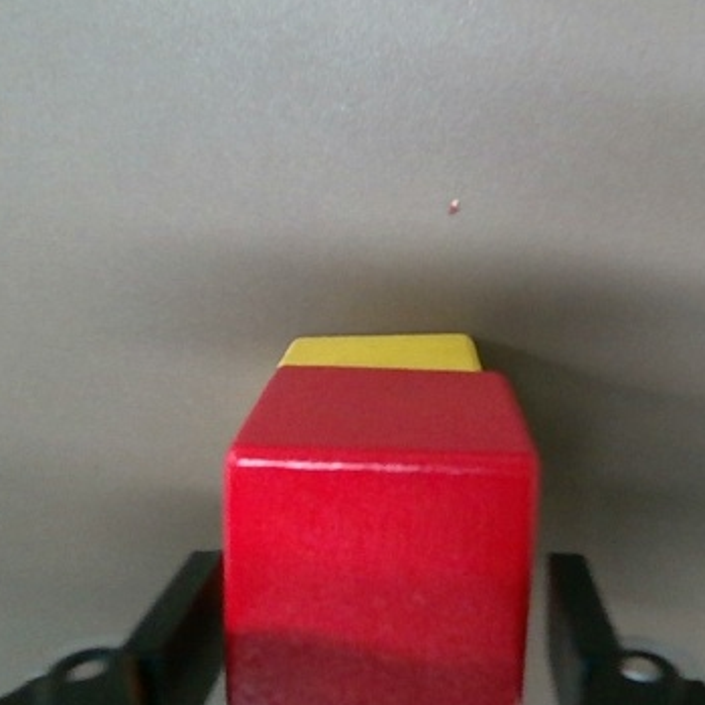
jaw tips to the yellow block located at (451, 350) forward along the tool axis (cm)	4.1
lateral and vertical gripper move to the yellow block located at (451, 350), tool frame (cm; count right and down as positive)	1.4, -4.4
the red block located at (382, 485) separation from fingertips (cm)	5.0
